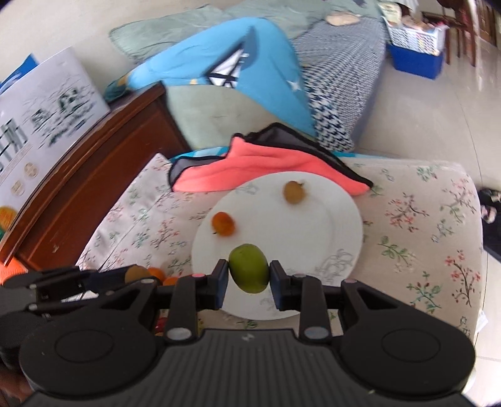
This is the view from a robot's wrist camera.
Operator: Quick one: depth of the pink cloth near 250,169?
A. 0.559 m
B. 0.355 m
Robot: B. 0.355 m
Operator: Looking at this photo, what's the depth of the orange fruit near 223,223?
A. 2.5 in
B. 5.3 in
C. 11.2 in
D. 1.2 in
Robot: C. 11.2 in
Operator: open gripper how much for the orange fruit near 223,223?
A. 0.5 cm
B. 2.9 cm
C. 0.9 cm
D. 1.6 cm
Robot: B. 2.9 cm
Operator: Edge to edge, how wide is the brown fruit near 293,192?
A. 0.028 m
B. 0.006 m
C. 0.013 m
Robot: A. 0.028 m
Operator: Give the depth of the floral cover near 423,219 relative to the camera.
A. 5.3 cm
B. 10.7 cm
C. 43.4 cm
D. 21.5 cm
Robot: D. 21.5 cm
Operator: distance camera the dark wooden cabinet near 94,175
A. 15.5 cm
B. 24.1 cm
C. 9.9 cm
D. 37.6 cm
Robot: D. 37.6 cm
